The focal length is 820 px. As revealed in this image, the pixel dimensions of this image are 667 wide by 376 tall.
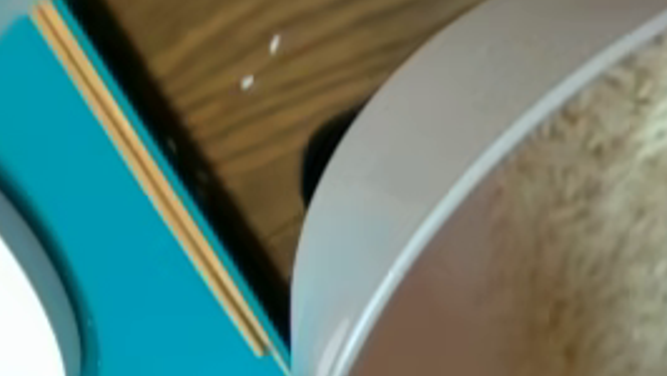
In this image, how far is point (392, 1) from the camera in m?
0.232

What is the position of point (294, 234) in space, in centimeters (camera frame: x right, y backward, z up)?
(-1.4, -29.8, -1.7)

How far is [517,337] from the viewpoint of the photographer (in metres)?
0.139

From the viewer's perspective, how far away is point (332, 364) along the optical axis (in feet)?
0.272

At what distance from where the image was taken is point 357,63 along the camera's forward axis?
0.249 meters

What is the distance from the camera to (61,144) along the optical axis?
0.342 m

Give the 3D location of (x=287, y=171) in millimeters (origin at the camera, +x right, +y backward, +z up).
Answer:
(-16, -285, 6)

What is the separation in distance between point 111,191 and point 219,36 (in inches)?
4.03

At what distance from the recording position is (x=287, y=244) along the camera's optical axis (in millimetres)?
302

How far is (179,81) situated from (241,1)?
47 millimetres

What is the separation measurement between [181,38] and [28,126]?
0.108m

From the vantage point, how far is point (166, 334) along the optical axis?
36.8 cm

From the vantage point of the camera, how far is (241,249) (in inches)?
12.53

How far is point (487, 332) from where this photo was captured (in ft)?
0.447

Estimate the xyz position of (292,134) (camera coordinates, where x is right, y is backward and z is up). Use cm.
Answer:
(-1.4, -27.6, 1.8)

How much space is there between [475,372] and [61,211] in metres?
0.275
